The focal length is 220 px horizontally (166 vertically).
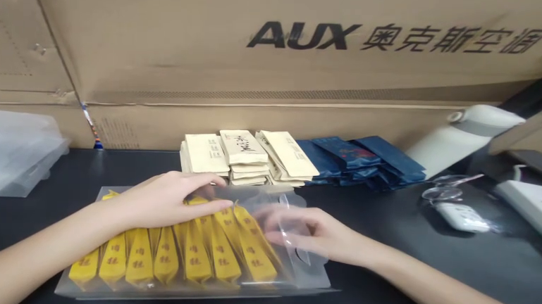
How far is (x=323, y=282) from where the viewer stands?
8.84 inches

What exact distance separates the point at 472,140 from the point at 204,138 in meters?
0.42

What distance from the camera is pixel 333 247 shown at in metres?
0.25

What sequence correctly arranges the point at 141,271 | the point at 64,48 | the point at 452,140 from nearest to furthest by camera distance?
the point at 141,271
the point at 64,48
the point at 452,140

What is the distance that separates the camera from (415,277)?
0.862 feet

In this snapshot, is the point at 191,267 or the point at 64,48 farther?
the point at 64,48

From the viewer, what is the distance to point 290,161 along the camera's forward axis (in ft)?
1.20

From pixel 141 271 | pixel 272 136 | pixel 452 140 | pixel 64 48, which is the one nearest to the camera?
pixel 141 271

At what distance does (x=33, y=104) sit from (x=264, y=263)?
0.43 m

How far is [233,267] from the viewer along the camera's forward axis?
0.20 m

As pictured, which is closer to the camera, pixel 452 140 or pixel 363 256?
pixel 363 256

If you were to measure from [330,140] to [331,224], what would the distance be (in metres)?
0.24

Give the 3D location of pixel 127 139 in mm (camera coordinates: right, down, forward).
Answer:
(-263, -35, 361)

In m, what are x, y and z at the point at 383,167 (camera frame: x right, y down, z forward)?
(0.168, 0.034, 0.432)

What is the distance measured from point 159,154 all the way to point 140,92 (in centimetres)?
18.6

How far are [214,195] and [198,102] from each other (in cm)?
19.7

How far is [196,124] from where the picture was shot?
386 millimetres

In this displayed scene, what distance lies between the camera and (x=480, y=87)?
1.698 ft

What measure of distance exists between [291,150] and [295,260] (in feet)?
0.70

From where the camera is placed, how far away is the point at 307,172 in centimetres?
36.7

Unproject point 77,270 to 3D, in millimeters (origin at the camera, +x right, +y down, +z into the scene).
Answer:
(-167, 141, 148)

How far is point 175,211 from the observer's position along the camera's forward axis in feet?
0.68
